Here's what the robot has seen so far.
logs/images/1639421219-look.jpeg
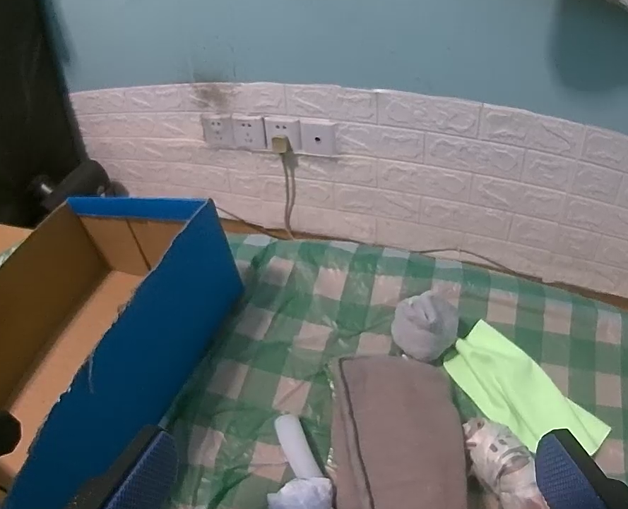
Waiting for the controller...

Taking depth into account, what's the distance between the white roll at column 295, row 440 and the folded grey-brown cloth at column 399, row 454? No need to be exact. Approx. 4 inches.
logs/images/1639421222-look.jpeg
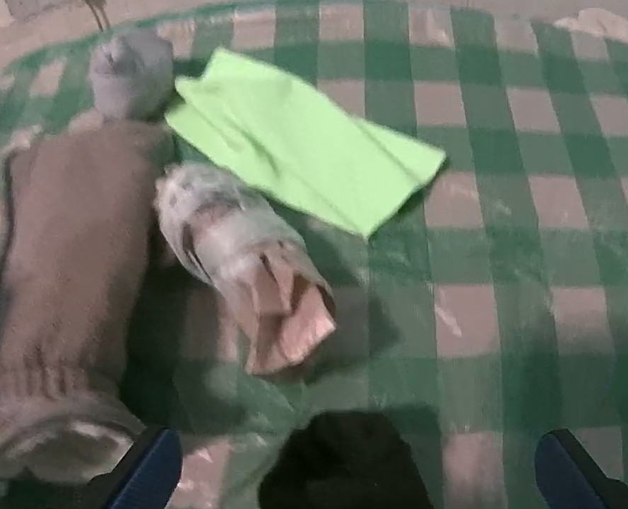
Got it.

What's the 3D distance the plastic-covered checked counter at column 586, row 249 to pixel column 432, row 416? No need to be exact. Approx. 5 inches.
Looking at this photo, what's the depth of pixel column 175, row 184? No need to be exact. Approx. 7 inches.
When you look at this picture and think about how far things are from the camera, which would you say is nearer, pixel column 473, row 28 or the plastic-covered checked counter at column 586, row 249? The plastic-covered checked counter at column 586, row 249.
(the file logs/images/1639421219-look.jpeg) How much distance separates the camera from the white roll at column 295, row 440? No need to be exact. Approx. 13 inches.
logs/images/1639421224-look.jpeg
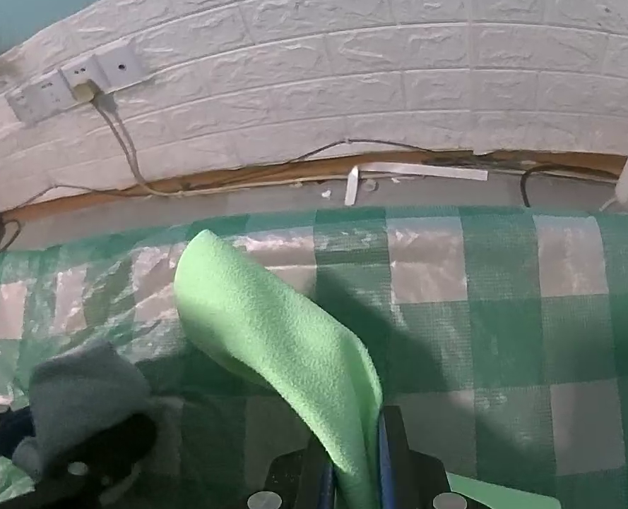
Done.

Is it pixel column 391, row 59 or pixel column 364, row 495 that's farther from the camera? Pixel column 391, row 59.
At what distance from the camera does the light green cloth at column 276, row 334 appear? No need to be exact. Approx. 4 inches.
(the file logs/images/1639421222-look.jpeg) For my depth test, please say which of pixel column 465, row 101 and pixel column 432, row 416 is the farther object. Pixel column 465, row 101.
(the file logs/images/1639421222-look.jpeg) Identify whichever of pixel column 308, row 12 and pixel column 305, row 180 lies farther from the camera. Pixel column 308, row 12.
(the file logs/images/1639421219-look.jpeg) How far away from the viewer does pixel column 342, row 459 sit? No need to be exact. Approx. 11 inches.
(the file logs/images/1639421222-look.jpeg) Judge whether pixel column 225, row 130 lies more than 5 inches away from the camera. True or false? True.
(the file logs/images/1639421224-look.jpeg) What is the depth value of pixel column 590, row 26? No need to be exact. Approx. 17 inches.
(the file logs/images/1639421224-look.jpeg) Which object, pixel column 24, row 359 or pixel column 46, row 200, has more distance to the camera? Pixel column 46, row 200.
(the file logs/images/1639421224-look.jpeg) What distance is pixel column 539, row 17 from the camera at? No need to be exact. Approx. 18 inches.
